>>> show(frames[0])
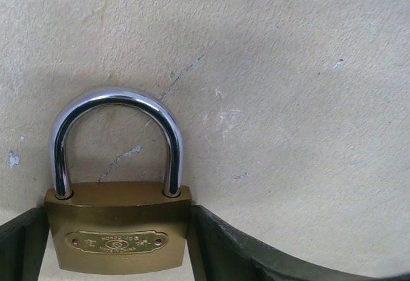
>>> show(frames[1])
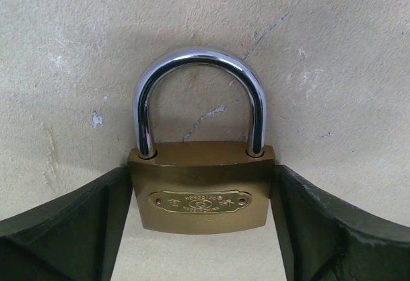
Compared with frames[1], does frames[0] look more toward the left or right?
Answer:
Right.
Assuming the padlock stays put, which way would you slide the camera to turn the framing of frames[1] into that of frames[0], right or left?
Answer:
Right.
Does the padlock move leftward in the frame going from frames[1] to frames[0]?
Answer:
Yes.
